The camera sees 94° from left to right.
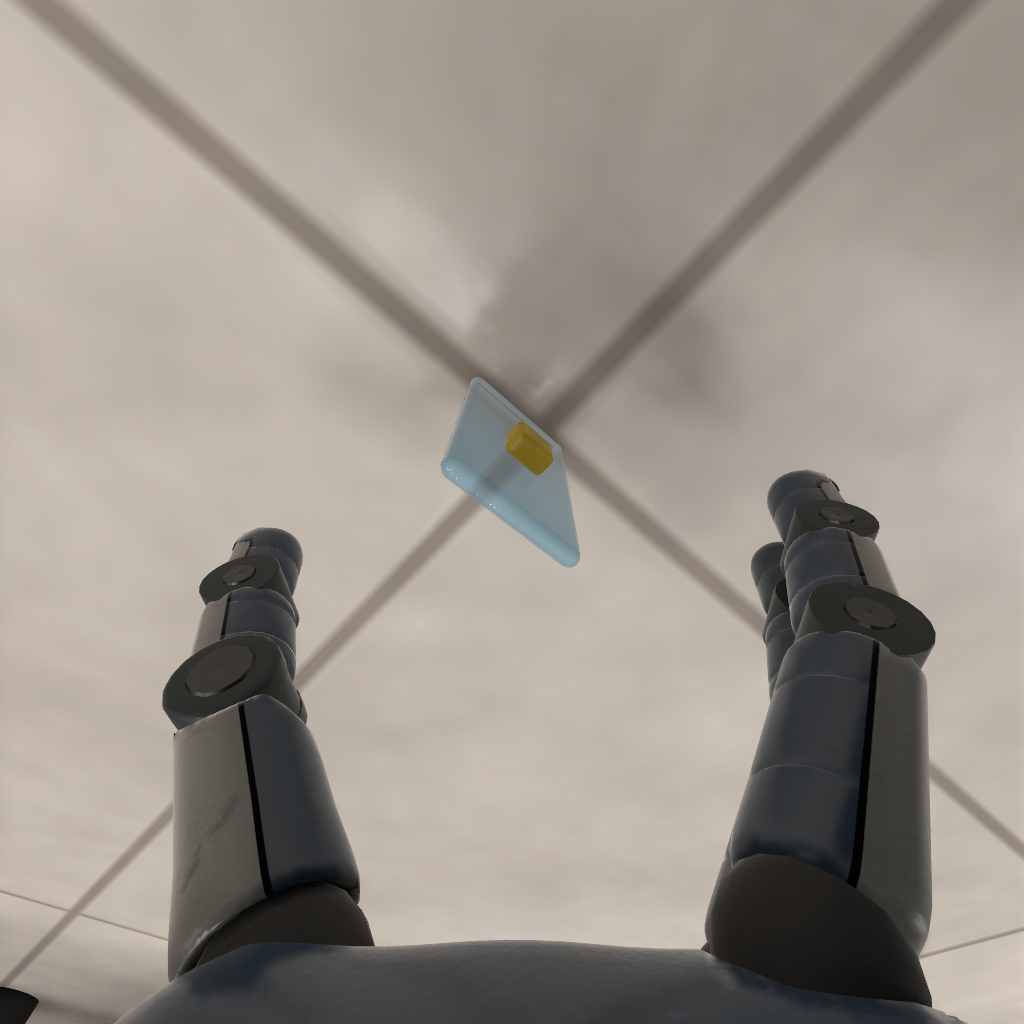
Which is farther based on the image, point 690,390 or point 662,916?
point 662,916

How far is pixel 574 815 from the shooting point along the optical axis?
321 mm

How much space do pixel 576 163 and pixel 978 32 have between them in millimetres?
107

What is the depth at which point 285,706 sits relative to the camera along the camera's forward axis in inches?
2.87

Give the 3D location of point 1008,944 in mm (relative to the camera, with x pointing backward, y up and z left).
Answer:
(-412, -376, -431)

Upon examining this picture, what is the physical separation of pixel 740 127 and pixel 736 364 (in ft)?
0.22

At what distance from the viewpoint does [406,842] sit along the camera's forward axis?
344 mm

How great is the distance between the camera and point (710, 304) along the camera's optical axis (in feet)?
0.52

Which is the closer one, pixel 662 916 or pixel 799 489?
pixel 799 489

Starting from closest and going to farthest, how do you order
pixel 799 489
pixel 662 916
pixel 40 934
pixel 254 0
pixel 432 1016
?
pixel 432 1016 < pixel 799 489 < pixel 254 0 < pixel 662 916 < pixel 40 934

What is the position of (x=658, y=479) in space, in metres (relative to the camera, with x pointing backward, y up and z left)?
(-0.191, 0.013, -0.059)

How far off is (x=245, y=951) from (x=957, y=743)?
1.232 feet

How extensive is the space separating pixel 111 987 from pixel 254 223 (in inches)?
31.33

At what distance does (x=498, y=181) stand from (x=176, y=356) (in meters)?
0.13

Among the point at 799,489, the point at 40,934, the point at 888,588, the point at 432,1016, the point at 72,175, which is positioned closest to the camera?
the point at 432,1016

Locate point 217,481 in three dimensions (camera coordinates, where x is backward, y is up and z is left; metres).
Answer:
(-0.196, 0.013, 0.122)

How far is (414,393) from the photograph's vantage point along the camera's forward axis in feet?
0.58

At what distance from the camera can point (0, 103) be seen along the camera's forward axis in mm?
135

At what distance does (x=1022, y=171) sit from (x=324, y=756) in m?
0.40

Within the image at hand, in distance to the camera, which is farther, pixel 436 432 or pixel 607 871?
pixel 607 871

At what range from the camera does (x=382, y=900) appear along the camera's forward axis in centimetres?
39.3

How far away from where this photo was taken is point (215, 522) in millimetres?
206

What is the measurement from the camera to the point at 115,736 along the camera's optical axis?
0.29 meters
